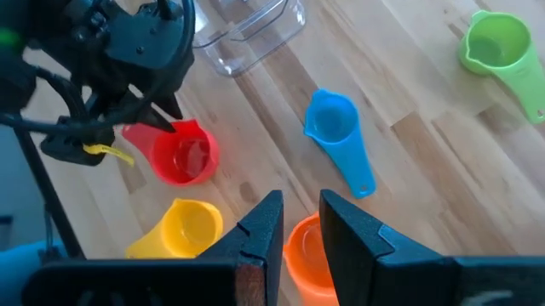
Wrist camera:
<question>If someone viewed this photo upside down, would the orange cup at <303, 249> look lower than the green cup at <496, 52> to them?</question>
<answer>no</answer>
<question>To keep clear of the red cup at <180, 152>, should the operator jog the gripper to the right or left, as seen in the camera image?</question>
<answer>right</answer>
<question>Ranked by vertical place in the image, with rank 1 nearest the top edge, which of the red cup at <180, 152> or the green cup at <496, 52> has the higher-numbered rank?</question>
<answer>the red cup</answer>
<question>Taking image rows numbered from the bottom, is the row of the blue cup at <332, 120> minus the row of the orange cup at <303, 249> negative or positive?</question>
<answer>positive</answer>
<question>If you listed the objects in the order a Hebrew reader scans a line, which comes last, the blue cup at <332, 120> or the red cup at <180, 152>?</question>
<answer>the red cup</answer>
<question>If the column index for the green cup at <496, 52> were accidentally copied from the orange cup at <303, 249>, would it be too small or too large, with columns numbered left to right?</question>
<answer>too small</answer>
